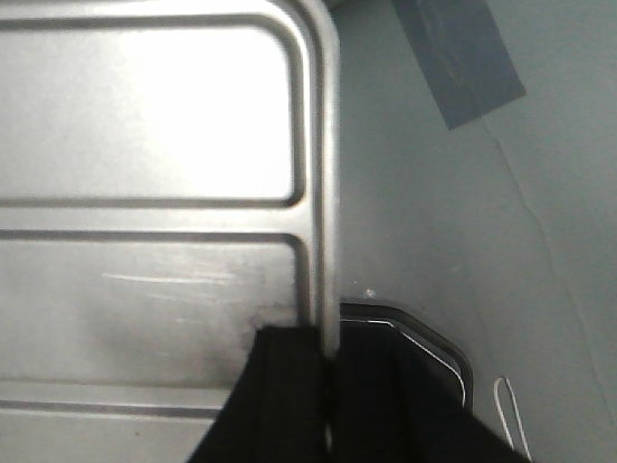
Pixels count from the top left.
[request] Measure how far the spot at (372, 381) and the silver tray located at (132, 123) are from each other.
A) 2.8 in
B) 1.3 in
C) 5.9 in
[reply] A) 2.8 in
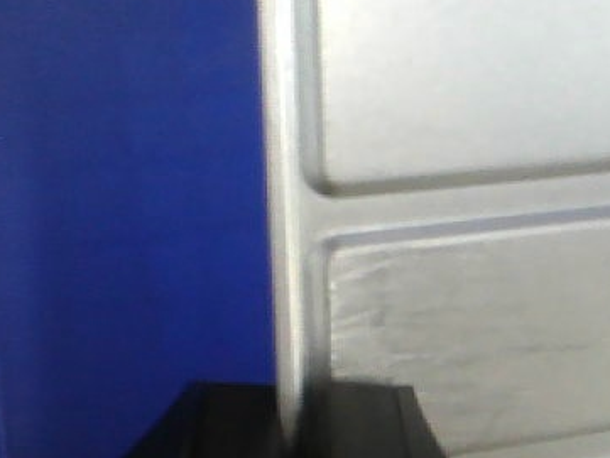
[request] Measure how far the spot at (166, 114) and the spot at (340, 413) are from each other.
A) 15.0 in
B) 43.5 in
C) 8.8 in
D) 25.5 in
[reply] C) 8.8 in
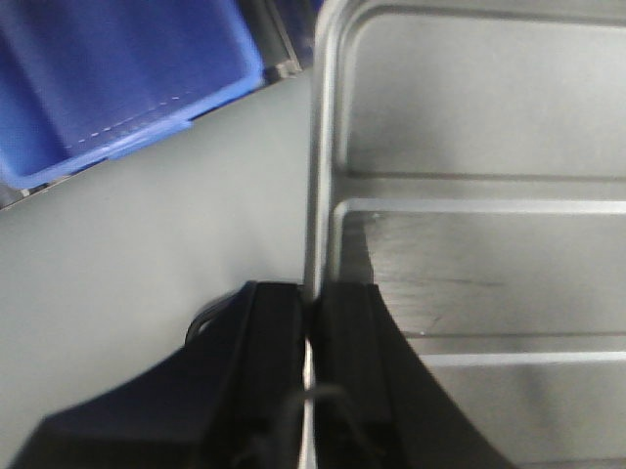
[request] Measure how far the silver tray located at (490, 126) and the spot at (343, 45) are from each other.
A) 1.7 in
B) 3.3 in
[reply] A) 1.7 in
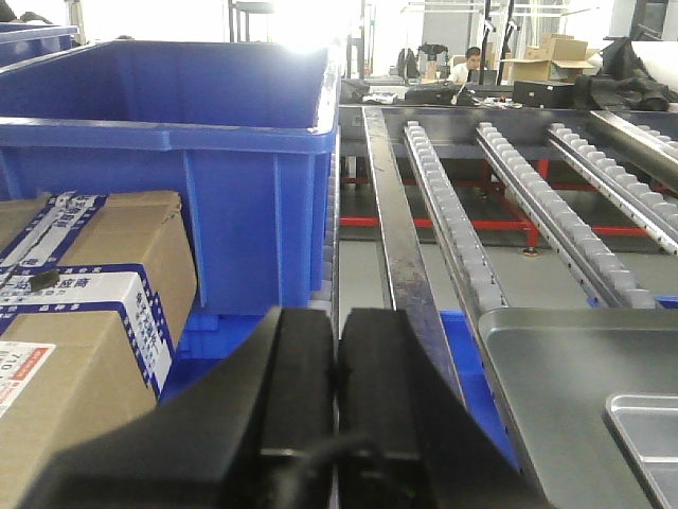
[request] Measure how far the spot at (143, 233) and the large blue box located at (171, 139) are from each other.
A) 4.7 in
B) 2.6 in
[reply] B) 2.6 in
